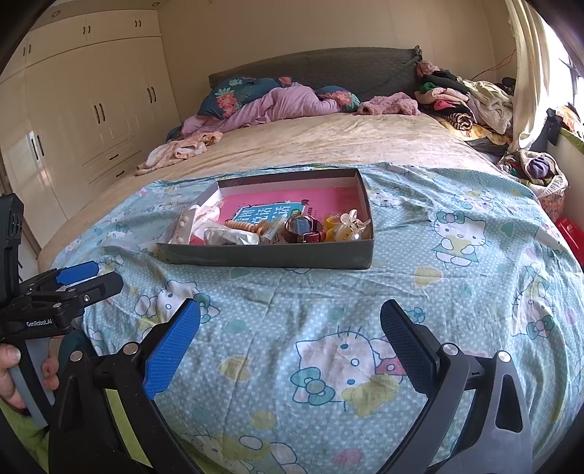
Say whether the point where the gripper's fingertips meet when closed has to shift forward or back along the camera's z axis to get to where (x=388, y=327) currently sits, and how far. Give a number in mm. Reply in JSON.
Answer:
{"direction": "back", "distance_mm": 33}

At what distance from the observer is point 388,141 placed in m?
0.677

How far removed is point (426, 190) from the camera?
35.9 cm

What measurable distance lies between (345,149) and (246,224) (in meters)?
0.463

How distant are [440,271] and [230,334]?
23.7 centimetres

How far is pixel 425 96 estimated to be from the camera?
119.2 centimetres

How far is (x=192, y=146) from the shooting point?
1.052 meters

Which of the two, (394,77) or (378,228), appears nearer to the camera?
(378,228)

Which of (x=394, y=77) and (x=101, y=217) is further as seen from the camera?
(x=394, y=77)

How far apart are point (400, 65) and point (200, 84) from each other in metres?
2.215

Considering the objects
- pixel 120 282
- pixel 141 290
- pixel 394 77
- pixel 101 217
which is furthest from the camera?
pixel 394 77

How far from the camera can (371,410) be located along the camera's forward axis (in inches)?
5.05

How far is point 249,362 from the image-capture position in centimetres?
18.2

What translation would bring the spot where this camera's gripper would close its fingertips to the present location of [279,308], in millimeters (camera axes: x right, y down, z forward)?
(-13, 36, 100)

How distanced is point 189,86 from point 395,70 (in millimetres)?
2349

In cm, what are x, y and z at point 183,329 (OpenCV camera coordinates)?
(-4.9, 4.1, 8.8)

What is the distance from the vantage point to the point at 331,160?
0.550 metres

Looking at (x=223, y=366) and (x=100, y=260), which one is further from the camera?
(x=100, y=260)

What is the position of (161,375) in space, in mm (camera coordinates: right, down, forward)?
(-49, 51, 63)

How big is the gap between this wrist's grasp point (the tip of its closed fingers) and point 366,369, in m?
0.101

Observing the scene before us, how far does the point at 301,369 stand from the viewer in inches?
6.75

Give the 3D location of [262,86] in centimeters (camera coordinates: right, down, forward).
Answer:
(-20.4, -112.8, 136.1)

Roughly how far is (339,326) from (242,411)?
0.121 metres

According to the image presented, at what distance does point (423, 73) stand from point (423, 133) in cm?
122.1

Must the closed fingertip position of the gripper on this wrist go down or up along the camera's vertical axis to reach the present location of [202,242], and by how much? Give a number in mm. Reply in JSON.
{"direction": "up", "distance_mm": 32}

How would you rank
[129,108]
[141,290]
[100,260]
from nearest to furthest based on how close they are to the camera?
[141,290], [100,260], [129,108]

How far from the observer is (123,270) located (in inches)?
12.10
